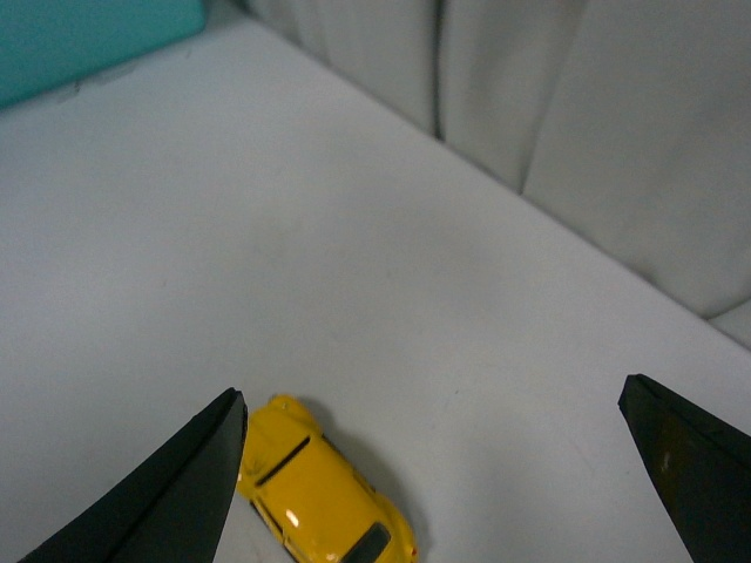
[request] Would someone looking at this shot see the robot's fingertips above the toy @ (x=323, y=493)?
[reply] Yes
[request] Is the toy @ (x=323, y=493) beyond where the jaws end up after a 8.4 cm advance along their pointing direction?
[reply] No
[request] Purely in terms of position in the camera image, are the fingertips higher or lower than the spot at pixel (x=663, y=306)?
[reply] Lower
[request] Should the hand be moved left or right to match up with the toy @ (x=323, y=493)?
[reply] left
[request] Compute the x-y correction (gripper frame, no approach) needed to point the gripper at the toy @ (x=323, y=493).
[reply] Left by 2.9 cm; down by 9.8 cm
